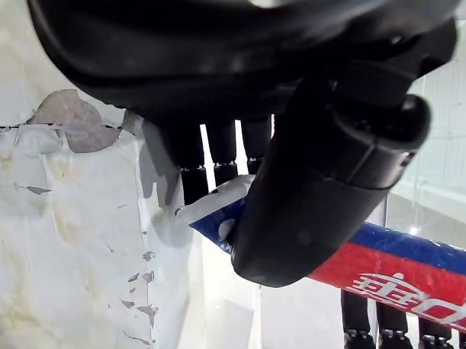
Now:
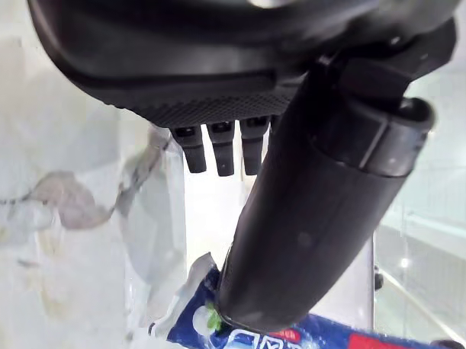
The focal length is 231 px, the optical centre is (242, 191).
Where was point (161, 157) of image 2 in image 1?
hidden
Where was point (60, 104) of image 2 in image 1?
hidden
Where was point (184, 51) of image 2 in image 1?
on the gripper
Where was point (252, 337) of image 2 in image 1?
hidden
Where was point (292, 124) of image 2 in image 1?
on the gripper
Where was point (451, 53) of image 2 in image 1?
on the gripper
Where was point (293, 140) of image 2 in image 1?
on the gripper
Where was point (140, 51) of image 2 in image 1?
on the gripper
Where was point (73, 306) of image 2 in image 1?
[86, 232]
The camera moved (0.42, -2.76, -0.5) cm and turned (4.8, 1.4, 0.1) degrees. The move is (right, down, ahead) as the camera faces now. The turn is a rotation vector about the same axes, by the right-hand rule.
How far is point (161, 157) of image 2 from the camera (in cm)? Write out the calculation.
In image 1: hidden, so can't triangulate
Depth by eye ≈ 15.7 cm
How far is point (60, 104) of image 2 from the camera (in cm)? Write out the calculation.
In image 1: hidden, so can't triangulate
Depth by eye ≈ 11.1 cm
